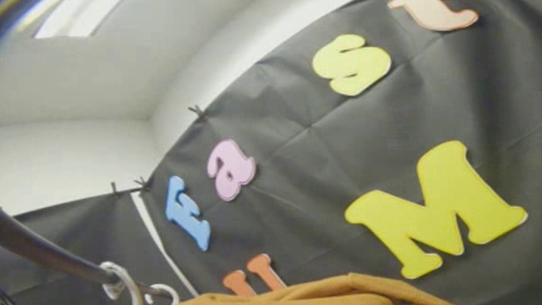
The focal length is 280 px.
**does the spot at pixel (464, 115) exceed 13 inches in distance from the camera
a) Yes
b) No**
a

**Between the spot at pixel (509, 115) and the spot at pixel (409, 238), which is nearer the lens?
a) the spot at pixel (509, 115)
b) the spot at pixel (409, 238)**
a

**Need depth of the spot at pixel (224, 208) from the camera.
a) 37.7 inches
b) 78.8 inches**
a

**Let me check the distance from the spot at pixel (363, 147) to the spot at pixel (330, 66).
a) 7.1 inches
b) 11.3 inches**
b

